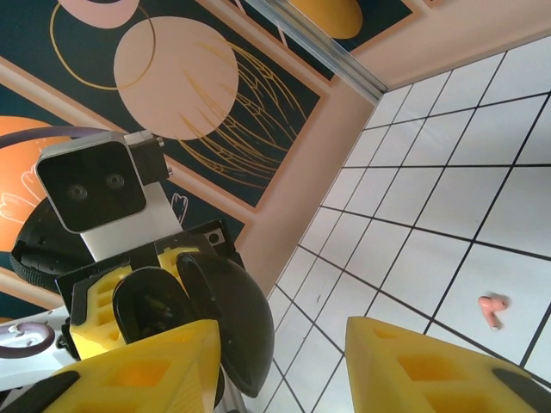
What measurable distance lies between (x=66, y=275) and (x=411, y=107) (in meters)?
0.640

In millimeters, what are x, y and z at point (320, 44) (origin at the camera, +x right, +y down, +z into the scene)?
(104, -379, 773)

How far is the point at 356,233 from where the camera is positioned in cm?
58.7

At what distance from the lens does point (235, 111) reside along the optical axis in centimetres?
75.8

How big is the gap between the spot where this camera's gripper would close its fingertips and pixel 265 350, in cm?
1.0

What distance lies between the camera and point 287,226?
0.817 meters

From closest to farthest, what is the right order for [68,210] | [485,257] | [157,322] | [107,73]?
[157,322]
[68,210]
[485,257]
[107,73]

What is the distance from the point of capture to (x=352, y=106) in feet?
2.745

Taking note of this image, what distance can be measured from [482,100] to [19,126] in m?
0.798

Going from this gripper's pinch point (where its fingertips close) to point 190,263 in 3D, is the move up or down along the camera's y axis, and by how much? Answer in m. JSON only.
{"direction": "up", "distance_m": 0.018}

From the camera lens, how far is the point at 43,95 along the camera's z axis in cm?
64.4

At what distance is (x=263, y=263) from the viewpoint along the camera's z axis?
0.807 meters

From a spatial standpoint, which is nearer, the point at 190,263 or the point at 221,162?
the point at 190,263

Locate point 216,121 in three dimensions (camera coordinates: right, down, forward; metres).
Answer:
(-0.129, -0.195, 0.749)

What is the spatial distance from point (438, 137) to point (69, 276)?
53.0 cm

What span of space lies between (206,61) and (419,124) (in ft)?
1.496

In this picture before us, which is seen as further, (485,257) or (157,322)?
(485,257)

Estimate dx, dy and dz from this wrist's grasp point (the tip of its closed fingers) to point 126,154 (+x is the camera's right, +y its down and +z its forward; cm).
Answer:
(-7.5, -6.2, 7.5)

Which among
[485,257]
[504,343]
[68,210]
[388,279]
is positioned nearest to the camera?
[68,210]

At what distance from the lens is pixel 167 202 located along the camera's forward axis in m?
0.206

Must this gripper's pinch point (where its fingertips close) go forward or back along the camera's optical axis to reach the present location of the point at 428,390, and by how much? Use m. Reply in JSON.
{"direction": "back", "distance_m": 0.036}

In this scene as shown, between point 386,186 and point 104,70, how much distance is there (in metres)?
0.588

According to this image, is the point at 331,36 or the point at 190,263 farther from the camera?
the point at 331,36

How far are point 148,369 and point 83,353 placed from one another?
0.070m

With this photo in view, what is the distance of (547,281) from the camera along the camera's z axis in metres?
0.299

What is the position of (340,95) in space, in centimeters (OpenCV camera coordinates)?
(15.9, -28.0, 82.5)

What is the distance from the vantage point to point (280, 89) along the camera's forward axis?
0.782 m
